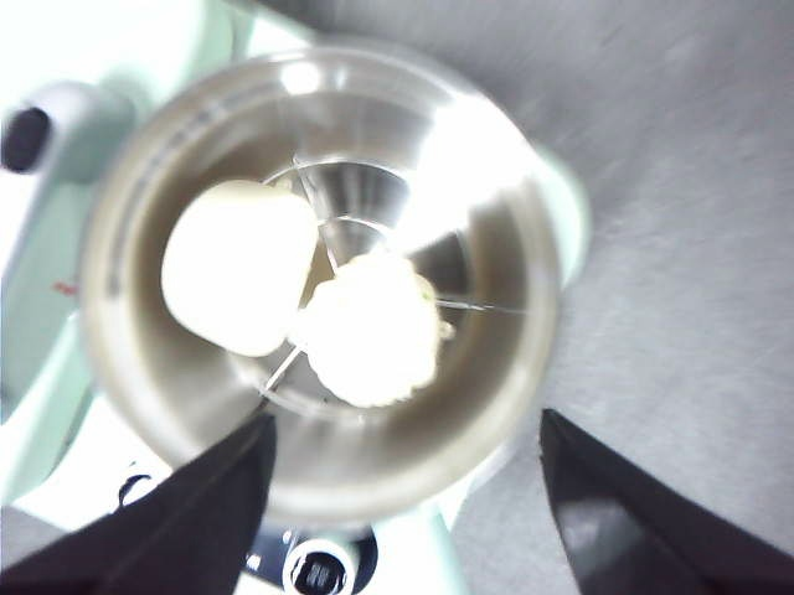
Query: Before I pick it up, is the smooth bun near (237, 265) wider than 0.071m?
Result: No.
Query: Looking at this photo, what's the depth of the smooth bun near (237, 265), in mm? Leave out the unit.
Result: 187
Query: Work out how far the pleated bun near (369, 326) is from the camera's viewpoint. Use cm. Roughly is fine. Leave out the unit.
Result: 20
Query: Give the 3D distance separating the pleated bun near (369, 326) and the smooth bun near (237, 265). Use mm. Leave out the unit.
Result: 50
